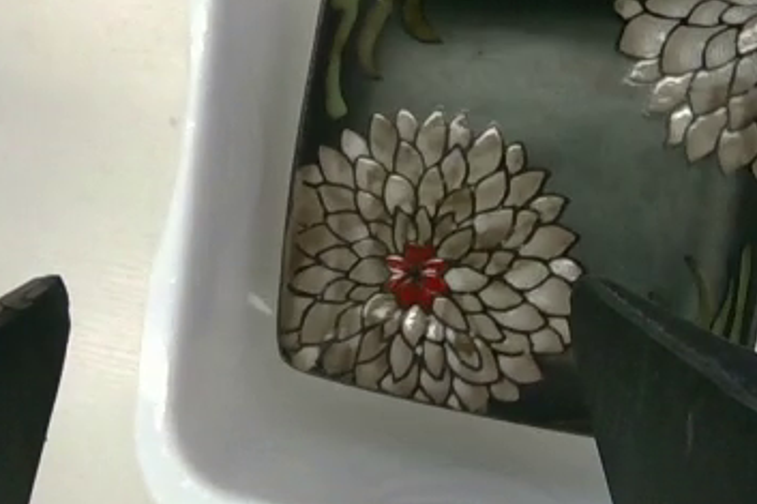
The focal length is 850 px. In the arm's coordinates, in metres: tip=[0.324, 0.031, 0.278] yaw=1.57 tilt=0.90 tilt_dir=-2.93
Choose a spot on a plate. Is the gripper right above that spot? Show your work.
Plate: at (552, 185)
Going straight down, the gripper lands at: (453, 236)
Error right in the image: about 0.042 m
Error up in the image: about 0.022 m
Image right, in the arm's axes = (cos(yaw), sin(yaw)) = (cos(1.57), sin(1.57)) = (0.001, 1.000)
Image up, in the arm's axes = (-sin(yaw), cos(yaw)) = (-1.000, 0.001)
Move = error right * image right + error up * image up = 0.042 * (0.001, 1.000) + 0.022 * (-1.000, 0.001) = (-0.022, 0.042) m
Target = tip + move = (0.324, 0.031) + (-0.022, 0.042) = (0.302, 0.073) m
Length of the move = sqrt((-0.022)^2 + 0.042^2) = 0.047 m
Lined up (within 0.02 m)? 0.047 >= 0.02, so no
